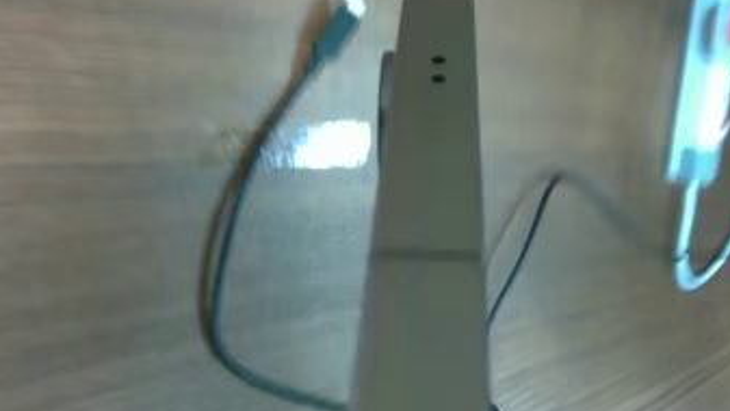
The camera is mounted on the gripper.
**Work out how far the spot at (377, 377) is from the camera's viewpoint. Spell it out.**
eight centimetres

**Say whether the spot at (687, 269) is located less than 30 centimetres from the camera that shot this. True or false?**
false

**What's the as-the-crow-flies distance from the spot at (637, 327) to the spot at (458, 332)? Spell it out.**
fifty-six centimetres

